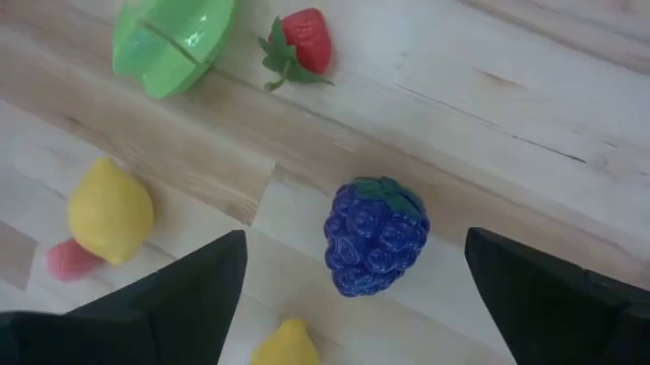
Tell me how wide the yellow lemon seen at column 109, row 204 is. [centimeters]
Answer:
Around 4.6 centimeters
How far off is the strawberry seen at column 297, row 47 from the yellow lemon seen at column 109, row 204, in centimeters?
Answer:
Around 13.3 centimeters
